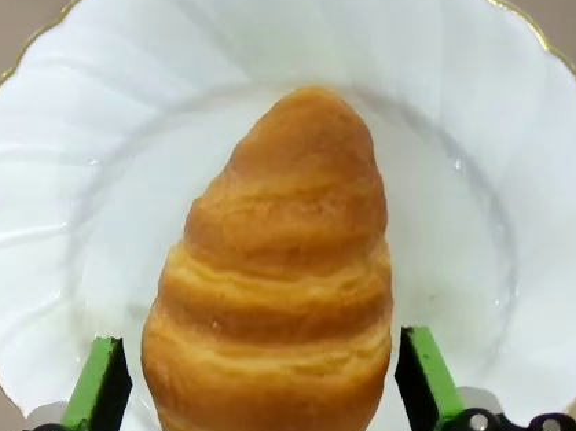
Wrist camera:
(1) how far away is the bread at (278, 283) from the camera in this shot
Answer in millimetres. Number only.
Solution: 112
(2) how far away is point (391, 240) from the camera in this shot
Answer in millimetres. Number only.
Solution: 140
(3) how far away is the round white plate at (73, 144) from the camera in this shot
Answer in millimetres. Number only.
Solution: 128
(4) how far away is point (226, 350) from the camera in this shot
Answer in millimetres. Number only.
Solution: 113
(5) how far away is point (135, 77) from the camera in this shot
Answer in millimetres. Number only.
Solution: 121
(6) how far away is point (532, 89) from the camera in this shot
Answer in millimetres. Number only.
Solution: 118
